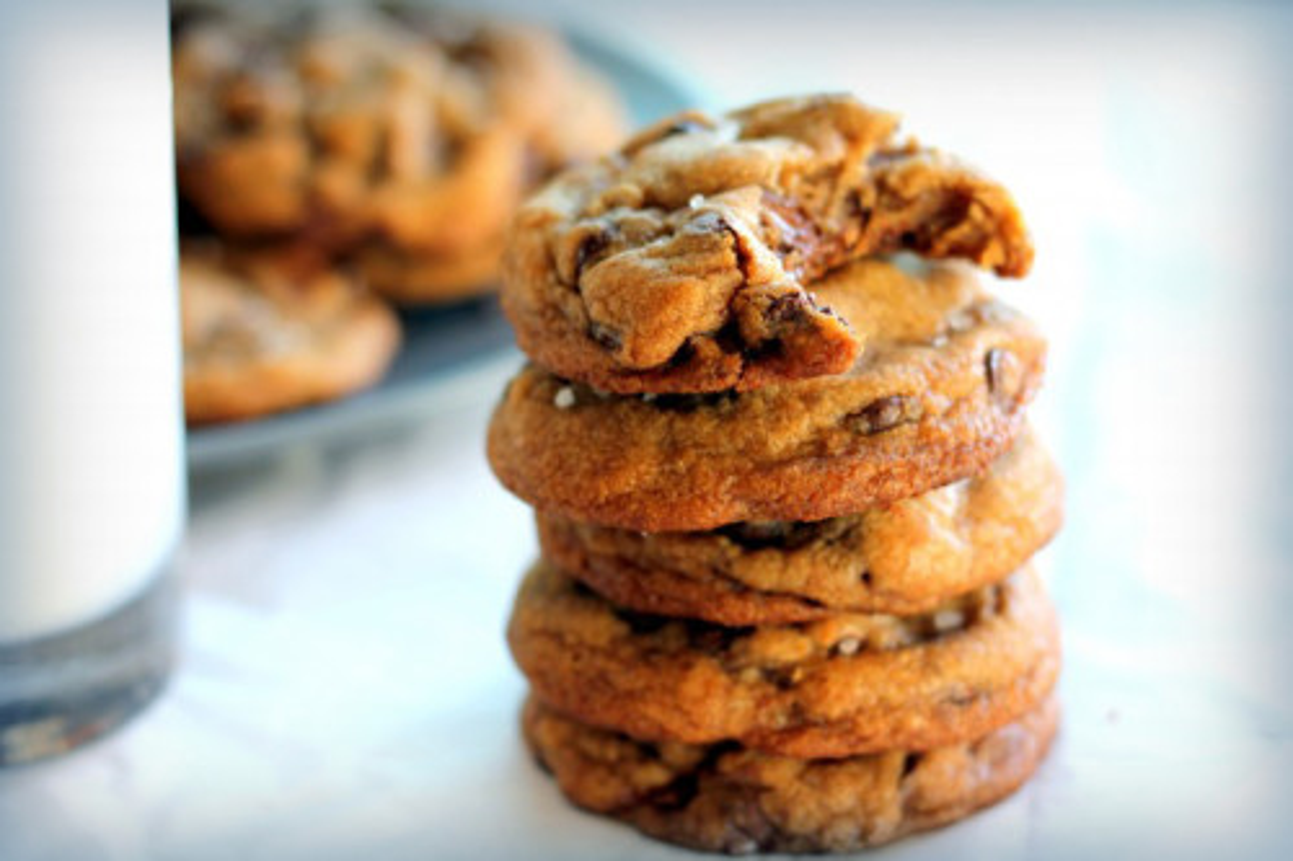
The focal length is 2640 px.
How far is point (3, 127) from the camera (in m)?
0.43
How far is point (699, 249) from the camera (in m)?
0.38
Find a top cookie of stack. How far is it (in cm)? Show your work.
Location: (735, 246)
Edges: (508, 303), (1004, 190)
Apparent span = √((1004 - 508)² + (303 - 190)²) = 509 px
True span ≈ 7.7 cm
Depth = focal length · true span / apparent span = 2640 · 7.7 / 509 = 39.9 cm
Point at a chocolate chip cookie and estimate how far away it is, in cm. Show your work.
Location: (790, 430)
Edges: (505, 482), (1043, 358)
Apparent span = √((1043 - 505)² + (482 - 358)²) = 552 px
True span ≈ 8.2 cm
Depth = focal length · true span / apparent span = 2640 · 8.2 / 552 = 39.2 cm
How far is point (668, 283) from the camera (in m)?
0.37
